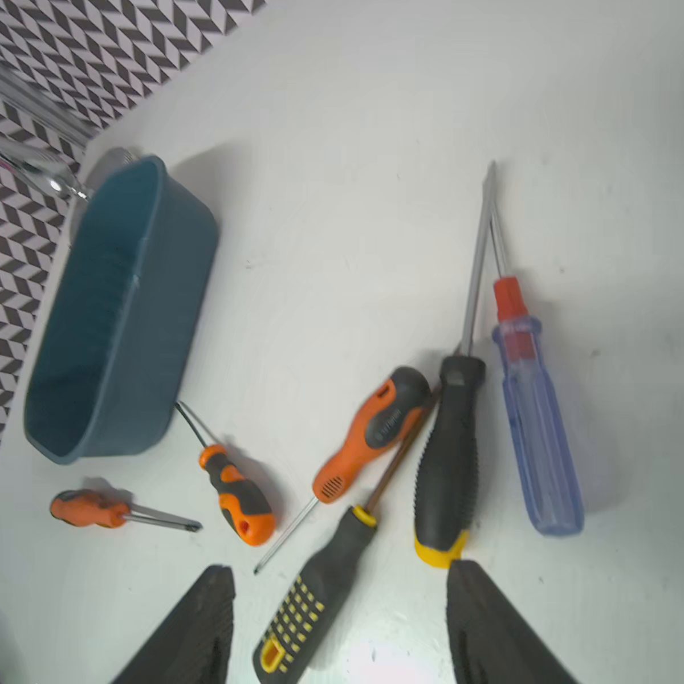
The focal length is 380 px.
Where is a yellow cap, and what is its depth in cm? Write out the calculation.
Position in the image: (437, 557)
Edge pixels: (419, 556), (463, 548)
Apparent size = √((463 - 419)² + (556 - 548)²) = 45 px
Physical size ≈ 1.8 cm
Distance from the camera = focal length · physical size / apparent size = 380 · 1.8 / 45 = 15.2 cm
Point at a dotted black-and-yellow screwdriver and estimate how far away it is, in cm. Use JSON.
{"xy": [296, 616], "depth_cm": 18.8}
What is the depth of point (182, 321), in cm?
31.3
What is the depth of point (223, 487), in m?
0.236
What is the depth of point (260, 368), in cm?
27.3
